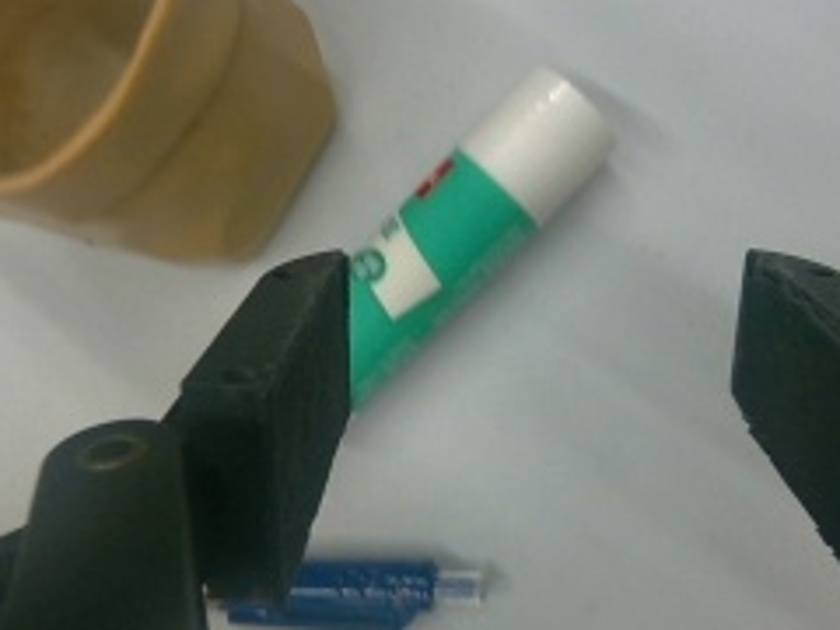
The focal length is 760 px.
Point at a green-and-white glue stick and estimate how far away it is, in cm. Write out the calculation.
Location: (477, 218)
Edges: (413, 196), (492, 275)
Apparent span = √((492 - 413)² + (275 - 196)²) = 112 px
Real span ≈ 2.3 cm
Distance = focal length × real span / apparent span = 760 × 2.3 / 112 = 15.6 cm
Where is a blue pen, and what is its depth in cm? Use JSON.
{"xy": [348, 589], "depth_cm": 16.3}
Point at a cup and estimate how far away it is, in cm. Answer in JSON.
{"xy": [64, 54], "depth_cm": 19.0}
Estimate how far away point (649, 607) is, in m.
0.160
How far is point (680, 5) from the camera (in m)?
0.178
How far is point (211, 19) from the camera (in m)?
0.126
